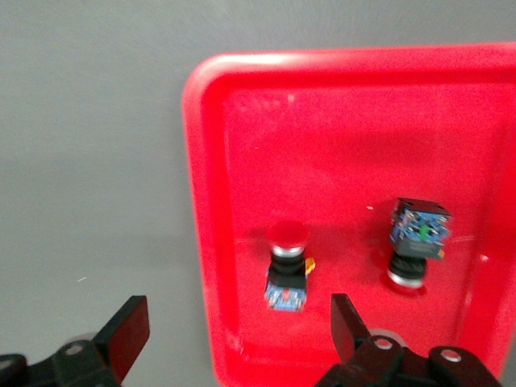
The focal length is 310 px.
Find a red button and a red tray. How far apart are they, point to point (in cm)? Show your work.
Red button: pixel (287, 234), depth ~ 27.1 cm
Red tray: pixel (312, 137), depth ~ 24.9 cm
Offset in the image plane ~ 8.2 cm
Depth offset = 27.1 - 24.9 = 2.2 cm
Distance = sqrt(offset in the image plane**2 + depth offset**2) = sqrt(8.2**2 + 2.2**2) = 8.5 cm
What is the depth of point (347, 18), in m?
0.218
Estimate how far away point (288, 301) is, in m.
0.276
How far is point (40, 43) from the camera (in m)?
0.251
